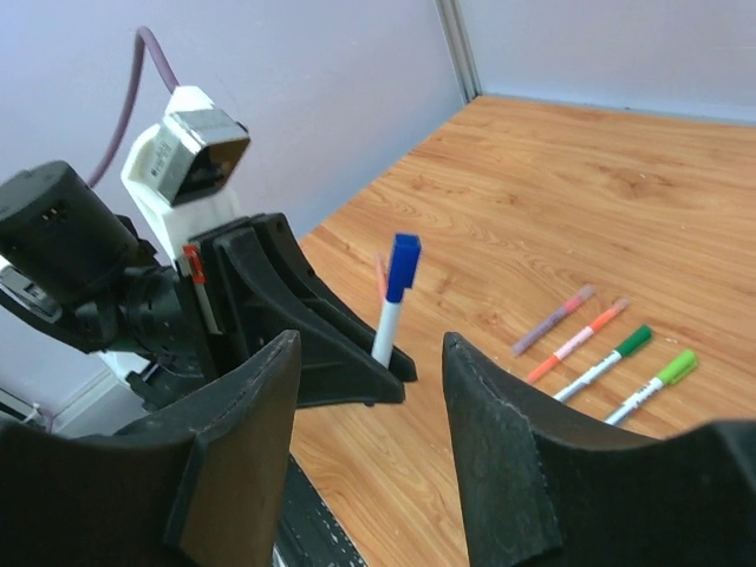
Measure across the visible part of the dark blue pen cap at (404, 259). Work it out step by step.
Real span: about 3.4 cm
Edges: (396, 302), (409, 234)
Span in pixels = sqrt((409 - 396)^2 + (302 - 234)^2) = 69 px
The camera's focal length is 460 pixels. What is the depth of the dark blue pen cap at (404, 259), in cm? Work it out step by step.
Depth = focal length * real span / span in pixels = 460 * 3.4 / 69 = 22.7 cm
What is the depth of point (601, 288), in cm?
51.6
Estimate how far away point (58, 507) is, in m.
0.042
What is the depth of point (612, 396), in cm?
43.0
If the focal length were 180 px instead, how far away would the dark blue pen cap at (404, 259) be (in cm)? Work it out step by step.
Depth = focal length * real span / span in pixels = 180 * 3.4 / 69 = 8.9 cm
